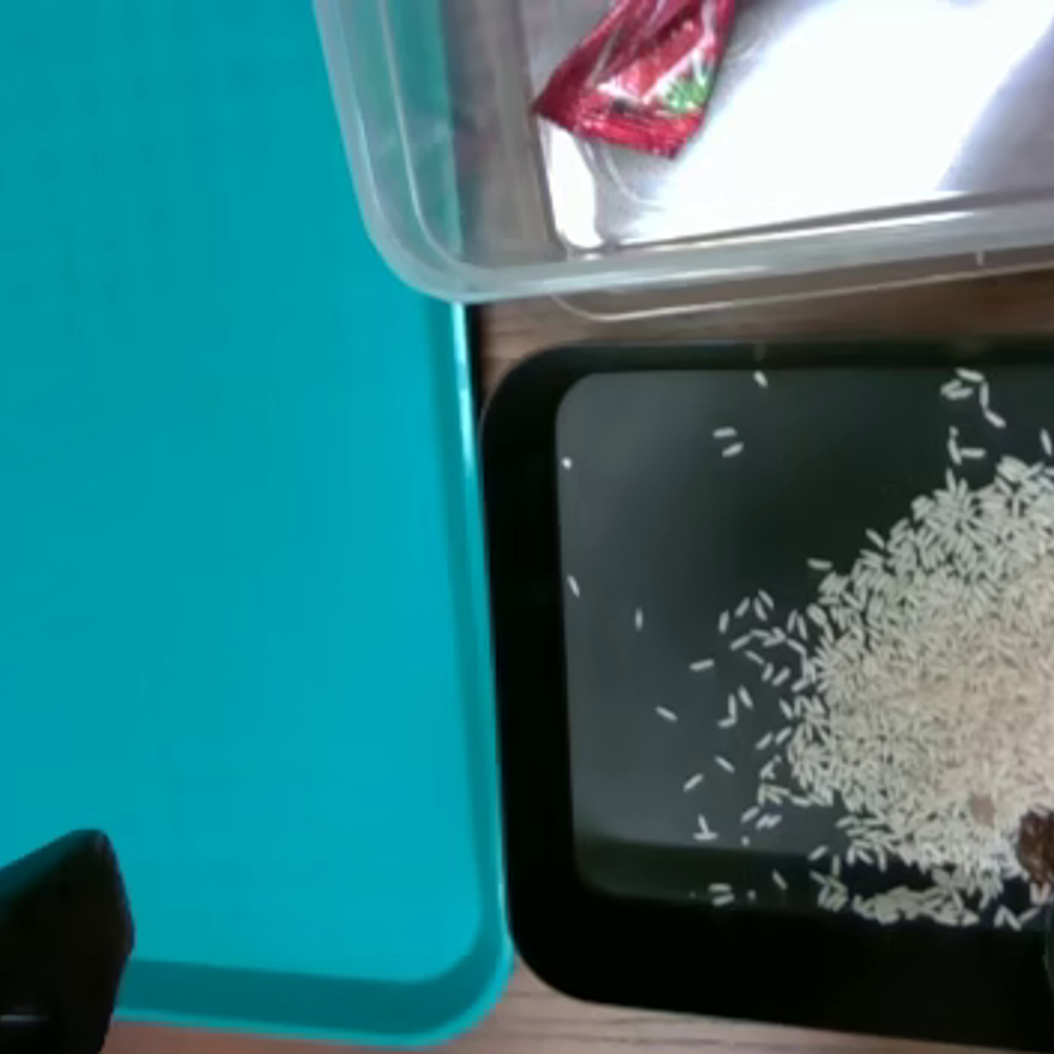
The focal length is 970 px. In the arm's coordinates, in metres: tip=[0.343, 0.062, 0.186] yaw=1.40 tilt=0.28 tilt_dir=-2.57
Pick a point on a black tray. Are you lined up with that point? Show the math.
Black tray: pixel (688, 527)
Where the gripper would land: (711, 510)
Offset right in the image ≈ -0.007 m
Offset up in the image ≈ -0.005 m
Image right, in the arm's axes = (cos(yaw), sin(yaw)) = (cos(1.40), sin(1.40)) = (0.170, 0.985)
Image up, in the arm's axes = (-sin(yaw), cos(yaw)) = (-0.985, 0.170)
Move = offset right × image right + offset up × image up = -0.007 × (0.170, 0.985) + (-0.005) × (-0.985, 0.170) = (0.004, -0.008) m
New position = tip + move = (0.343, 0.062) + (0.004, -0.008) = (0.347, 0.054) m
Length of the move = √(0.004² + (-0.008)²) = 0.009 m
Lined up (within 0.02 m)? 0.009 < 0.02, so yes
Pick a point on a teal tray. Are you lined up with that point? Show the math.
Teal tray: pixel (58, 401)
Where the gripper would land: (711, 510)
Offset right in the image ≈ -0.213 m
Offset up in the image ≈ 0.026 m
Image right, in the arm's axes = (cos(yaw), sin(yaw)) = (cos(1.40), sin(1.40)) = (0.170, 0.985)
Image up, in the arm's axes = (-sin(yaw), cos(yaw)) = (-0.985, 0.170)
Move = offset right × image right + offset up × image up = -0.213 × (0.170, 0.985) + 0.026 × (-0.985, 0.170) = (-0.062, -0.205) m
New position = tip + move = (0.343, 0.062) + (-0.062, -0.205) = (0.281, -0.143) m
Length of the move = √((-0.062)² + (-0.205)²) = 0.214 m
Lined up (within 0.02 m)? 0.214 ≥ 0.02, so no
